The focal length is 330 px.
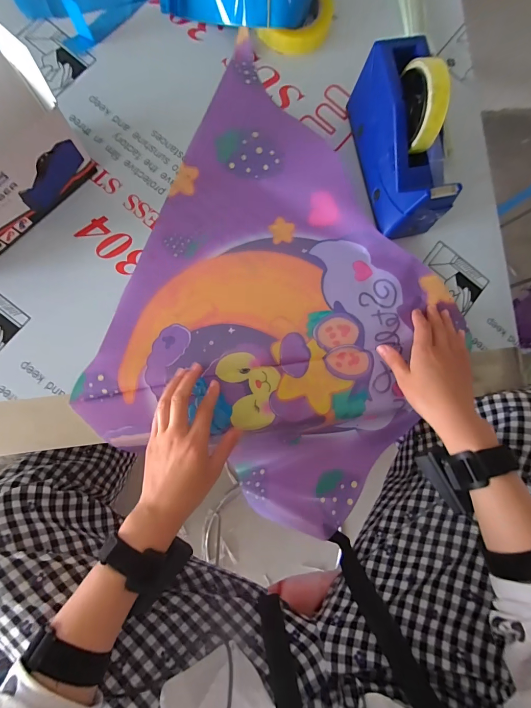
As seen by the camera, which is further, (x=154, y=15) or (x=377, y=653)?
(x=154, y=15)

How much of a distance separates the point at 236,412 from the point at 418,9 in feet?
2.16

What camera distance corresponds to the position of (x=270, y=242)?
43.9 centimetres

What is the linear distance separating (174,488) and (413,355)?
12.08 inches

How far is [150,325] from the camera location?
41.2 centimetres

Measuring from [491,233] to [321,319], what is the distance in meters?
0.28

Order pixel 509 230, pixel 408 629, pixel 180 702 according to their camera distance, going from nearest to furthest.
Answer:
1. pixel 180 702
2. pixel 408 629
3. pixel 509 230

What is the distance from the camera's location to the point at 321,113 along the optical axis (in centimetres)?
46.9

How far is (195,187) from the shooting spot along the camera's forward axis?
43.7cm

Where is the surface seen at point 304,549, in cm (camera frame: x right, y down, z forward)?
(10.0, 50.5, 84.3)

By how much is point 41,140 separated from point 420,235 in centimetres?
46.9

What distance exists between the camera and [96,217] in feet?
1.39

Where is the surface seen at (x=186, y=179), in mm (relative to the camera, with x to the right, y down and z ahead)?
(-106, -233, 437)

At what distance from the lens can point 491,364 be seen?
0.46 meters

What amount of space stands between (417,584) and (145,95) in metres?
0.69

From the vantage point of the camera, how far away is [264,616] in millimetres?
358

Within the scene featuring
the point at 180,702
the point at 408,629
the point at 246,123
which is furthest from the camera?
the point at 246,123

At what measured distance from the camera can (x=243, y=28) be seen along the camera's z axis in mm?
454

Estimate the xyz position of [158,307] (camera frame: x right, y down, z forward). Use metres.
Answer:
(-0.137, -0.059, 0.416)

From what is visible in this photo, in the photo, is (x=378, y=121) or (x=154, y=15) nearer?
(x=378, y=121)

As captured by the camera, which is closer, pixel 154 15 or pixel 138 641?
pixel 138 641

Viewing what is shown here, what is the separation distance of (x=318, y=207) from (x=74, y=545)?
505 mm

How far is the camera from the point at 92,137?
0.43m
